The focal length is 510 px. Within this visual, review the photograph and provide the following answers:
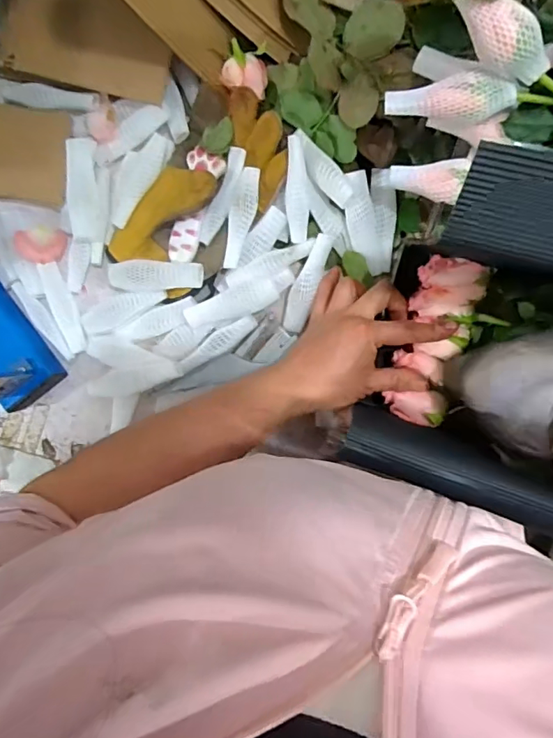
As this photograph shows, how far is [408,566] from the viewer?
20.4 centimetres

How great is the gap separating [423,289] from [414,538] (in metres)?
0.258

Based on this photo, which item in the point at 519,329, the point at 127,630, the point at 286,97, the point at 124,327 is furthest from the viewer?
the point at 124,327

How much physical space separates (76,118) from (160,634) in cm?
48.4

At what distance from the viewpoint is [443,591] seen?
0.200m

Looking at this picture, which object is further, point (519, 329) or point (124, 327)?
point (124, 327)

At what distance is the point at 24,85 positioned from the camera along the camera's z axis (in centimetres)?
49.2

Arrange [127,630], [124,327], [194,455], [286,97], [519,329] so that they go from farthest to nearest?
[124,327] → [286,97] → [519,329] → [194,455] → [127,630]

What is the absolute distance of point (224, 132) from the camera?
0.460 metres

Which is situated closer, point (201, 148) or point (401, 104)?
point (401, 104)

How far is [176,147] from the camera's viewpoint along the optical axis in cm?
48.0

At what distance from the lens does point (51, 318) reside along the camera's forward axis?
50.3 cm

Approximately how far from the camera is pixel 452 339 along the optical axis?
1.365 feet

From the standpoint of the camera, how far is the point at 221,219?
0.465 metres

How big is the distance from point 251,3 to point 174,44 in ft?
0.257

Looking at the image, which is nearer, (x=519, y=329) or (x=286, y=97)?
(x=519, y=329)

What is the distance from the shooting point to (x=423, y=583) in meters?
0.193

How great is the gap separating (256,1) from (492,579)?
467mm

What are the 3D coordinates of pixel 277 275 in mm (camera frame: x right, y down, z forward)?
(1, -83, 454)

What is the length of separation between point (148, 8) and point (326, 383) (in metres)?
0.312

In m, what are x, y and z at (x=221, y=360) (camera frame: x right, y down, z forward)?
(-0.051, -0.008, 0.479)

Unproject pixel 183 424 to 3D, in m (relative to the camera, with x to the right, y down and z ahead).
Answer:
(-0.063, 0.038, 0.350)

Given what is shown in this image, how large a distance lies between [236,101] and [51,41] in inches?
6.80
